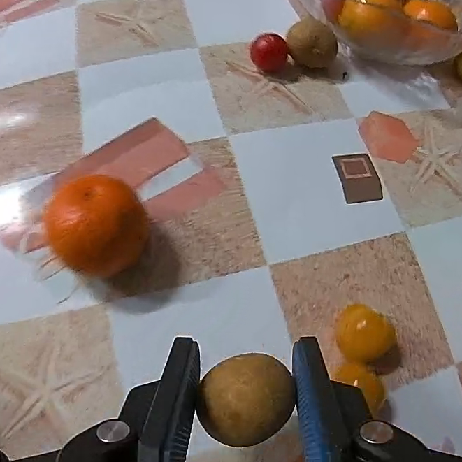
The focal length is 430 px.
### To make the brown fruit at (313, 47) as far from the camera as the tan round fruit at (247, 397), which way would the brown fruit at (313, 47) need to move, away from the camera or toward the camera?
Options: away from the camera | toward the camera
toward the camera

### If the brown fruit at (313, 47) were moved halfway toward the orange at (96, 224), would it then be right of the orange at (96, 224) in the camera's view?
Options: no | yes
yes

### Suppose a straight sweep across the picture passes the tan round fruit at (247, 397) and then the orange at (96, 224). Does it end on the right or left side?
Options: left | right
left

